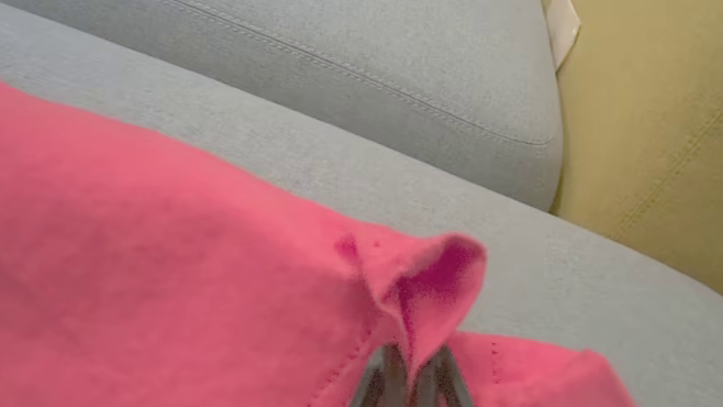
- Seen from the camera, which is farther off, the spot at (569, 260) or the spot at (489, 80)? Tell me briefly.
- Probably the spot at (489, 80).
- Say how far the spot at (359, 167) is from the spot at (545, 122). Tell me briefly.
- Around 0.308 m.
- Depth estimate for the spot at (675, 98), please. Tell me briefly.
- 0.455 m, roughly.
- Can you tell how far the spot at (545, 122) is from the camera? Tell me briefly.
- Looks like 0.560 m.
- Need to know how much deeper the spot at (406, 145) is than the spot at (359, 167). Tell me briefly.
- by 0.187 m
- Could you tell me how far apart the spot at (569, 260) and the spot at (233, 64) really are? Tell me briefly.
- Roughly 0.334 m.
